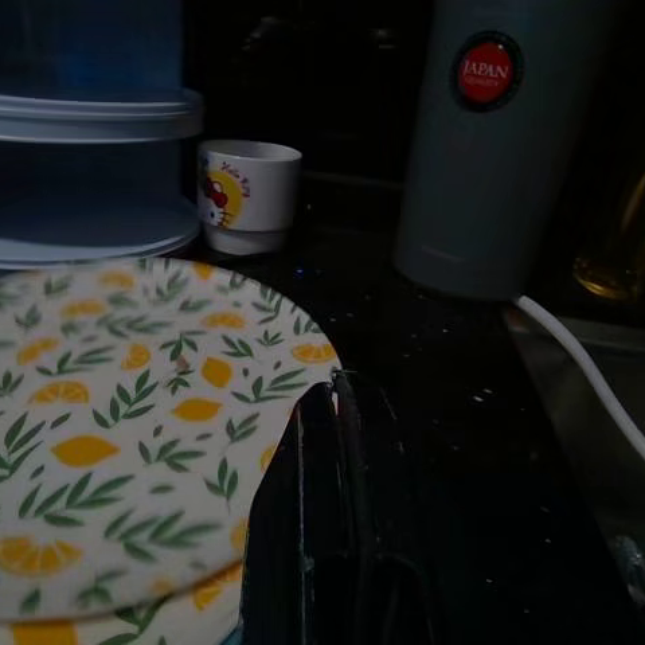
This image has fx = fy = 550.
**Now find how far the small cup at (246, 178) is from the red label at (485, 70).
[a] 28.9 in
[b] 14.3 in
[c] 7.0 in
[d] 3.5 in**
c

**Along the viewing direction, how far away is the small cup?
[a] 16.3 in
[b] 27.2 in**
a

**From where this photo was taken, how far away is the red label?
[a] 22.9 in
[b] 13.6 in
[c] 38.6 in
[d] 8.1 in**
b

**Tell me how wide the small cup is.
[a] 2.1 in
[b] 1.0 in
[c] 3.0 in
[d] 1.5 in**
c

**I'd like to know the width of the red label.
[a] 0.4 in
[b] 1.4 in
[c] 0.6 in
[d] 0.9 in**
b

